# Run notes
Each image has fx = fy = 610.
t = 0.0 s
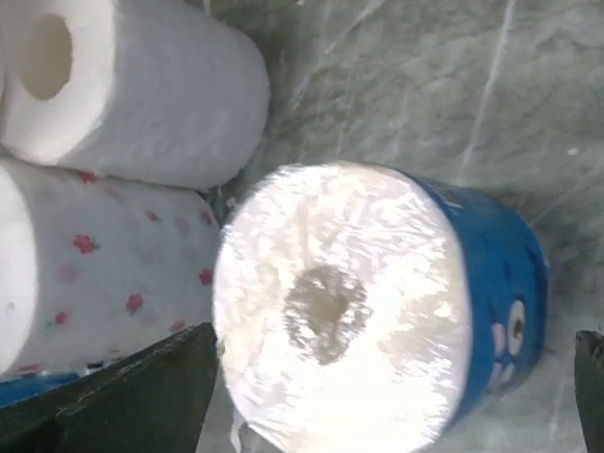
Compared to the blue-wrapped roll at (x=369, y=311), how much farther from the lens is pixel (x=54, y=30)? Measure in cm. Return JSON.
{"estimate_cm": 11.6}

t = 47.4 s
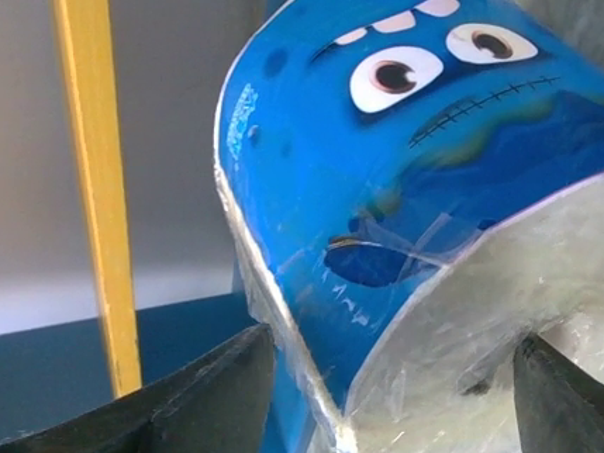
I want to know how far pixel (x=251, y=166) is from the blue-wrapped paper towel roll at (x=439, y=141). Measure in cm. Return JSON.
{"estimate_cm": 5.8}

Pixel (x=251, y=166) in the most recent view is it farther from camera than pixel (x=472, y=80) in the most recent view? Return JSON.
{"estimate": true}

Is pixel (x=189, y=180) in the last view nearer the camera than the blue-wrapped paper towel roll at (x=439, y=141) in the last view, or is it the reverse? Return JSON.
{"estimate": "blue-wrapped paper towel roll at (x=439, y=141) in the last view"}

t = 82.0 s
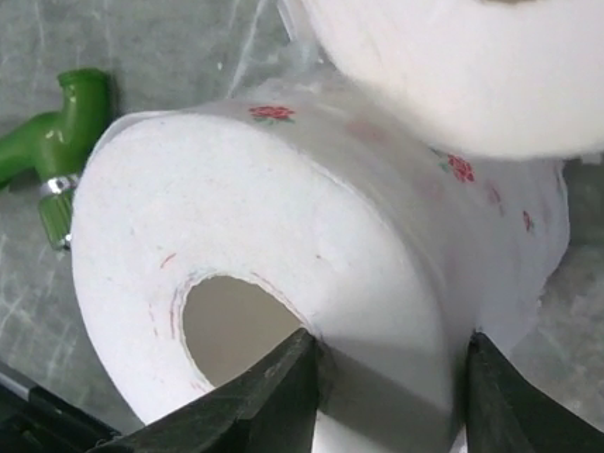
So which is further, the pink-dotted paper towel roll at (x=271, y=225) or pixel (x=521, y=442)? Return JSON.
{"estimate": "pink-dotted paper towel roll at (x=271, y=225)"}

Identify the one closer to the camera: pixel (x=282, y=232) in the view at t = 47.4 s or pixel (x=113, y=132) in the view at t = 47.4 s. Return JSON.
{"estimate": "pixel (x=282, y=232) in the view at t = 47.4 s"}

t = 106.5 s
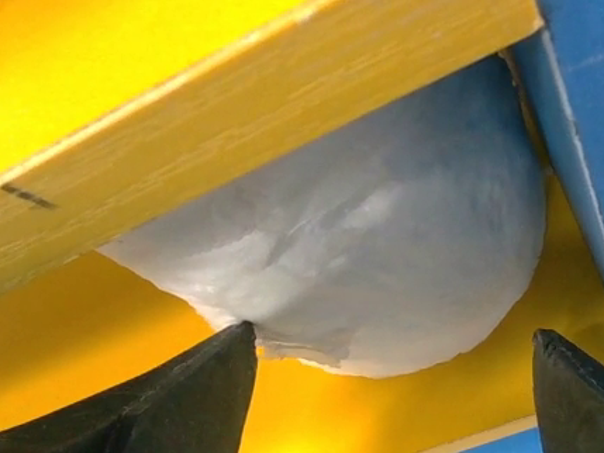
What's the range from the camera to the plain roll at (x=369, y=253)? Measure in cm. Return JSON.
{"estimate_cm": 11.6}

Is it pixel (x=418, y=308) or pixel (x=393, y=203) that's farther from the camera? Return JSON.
{"estimate": "pixel (x=418, y=308)"}

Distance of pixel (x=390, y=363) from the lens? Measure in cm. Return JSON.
{"estimate_cm": 14.6}

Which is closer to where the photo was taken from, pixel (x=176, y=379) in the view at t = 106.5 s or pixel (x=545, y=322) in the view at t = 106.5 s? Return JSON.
{"estimate": "pixel (x=176, y=379) in the view at t = 106.5 s"}

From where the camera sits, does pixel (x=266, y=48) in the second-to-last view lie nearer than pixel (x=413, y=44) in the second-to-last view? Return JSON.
{"estimate": false}

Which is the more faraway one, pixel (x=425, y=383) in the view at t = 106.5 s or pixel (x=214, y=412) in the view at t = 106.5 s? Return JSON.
{"estimate": "pixel (x=425, y=383) in the view at t = 106.5 s"}

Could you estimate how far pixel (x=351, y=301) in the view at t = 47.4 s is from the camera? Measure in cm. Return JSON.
{"estimate_cm": 12.0}

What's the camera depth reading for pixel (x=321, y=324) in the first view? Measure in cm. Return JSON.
{"estimate_cm": 21.5}

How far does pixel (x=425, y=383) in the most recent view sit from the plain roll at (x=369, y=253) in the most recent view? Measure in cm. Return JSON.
{"estimate_cm": 6.8}

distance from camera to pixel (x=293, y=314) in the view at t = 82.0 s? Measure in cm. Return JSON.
{"estimate_cm": 13.9}

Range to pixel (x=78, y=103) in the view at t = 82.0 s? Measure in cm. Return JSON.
{"estimate_cm": 31.4}

